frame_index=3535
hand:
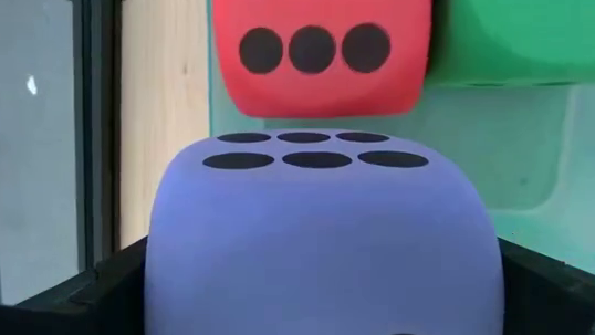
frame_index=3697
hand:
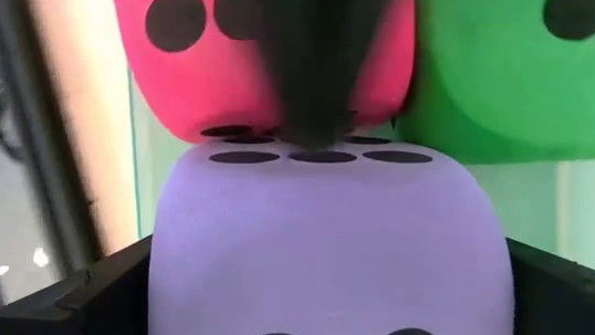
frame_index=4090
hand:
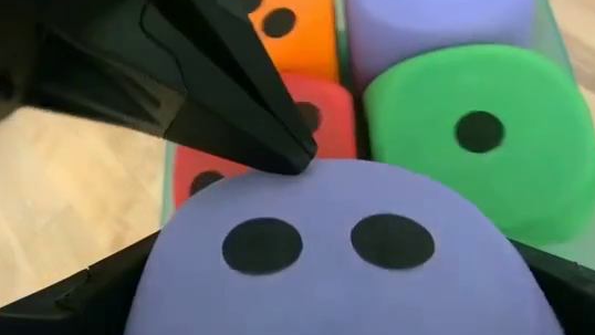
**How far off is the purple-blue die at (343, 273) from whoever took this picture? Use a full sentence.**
The distance between the camera and the purple-blue die at (343, 273) comes out to 2.7 in.

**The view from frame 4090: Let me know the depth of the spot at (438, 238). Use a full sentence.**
Seen from the camera, the spot at (438, 238) lies at a depth of 2.9 in.

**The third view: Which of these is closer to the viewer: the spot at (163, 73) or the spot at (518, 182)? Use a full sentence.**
The nearer to the camera, of the spot at (163, 73) and the spot at (518, 182), is the spot at (163, 73).

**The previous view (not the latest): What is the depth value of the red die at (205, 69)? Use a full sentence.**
Measured from the camera, the red die at (205, 69) is 2.9 in away.

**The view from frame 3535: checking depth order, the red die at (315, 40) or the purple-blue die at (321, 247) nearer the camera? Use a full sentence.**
Looking at the red die at (315, 40) and the purple-blue die at (321, 247), the camera sits closer to the purple-blue die.

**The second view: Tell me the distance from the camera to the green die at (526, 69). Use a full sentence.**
The distance between the lens and the green die at (526, 69) is 3.2 in.

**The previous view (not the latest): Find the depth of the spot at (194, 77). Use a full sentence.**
Looking through the camera, the spot at (194, 77) is about 3.0 in away.

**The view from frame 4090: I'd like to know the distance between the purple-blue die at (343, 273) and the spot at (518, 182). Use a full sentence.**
The 3D distance between the purple-blue die at (343, 273) and the spot at (518, 182) comes to 3.3 in.

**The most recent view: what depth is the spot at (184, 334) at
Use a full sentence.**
The photo places the spot at (184, 334) at a depth of 2.4 in.

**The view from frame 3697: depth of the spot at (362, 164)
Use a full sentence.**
From where the picture was taken, the spot at (362, 164) is about 3.0 in away.

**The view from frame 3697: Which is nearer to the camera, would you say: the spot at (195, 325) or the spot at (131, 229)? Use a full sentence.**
Measured from the camera, the closer of the spot at (195, 325) and the spot at (131, 229) is the spot at (195, 325).

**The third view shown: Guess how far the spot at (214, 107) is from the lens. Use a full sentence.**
The spot at (214, 107) has a depth from the camera of 3.2 in.

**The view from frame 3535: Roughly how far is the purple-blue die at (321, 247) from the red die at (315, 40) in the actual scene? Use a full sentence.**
The purple-blue die at (321, 247) and the red die at (315, 40) are 3.1 in apart.

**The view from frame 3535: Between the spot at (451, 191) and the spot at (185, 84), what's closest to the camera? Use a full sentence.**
Comparing the spot at (451, 191) and the spot at (185, 84), the smaller distance from the camera belongs to the spot at (451, 191).

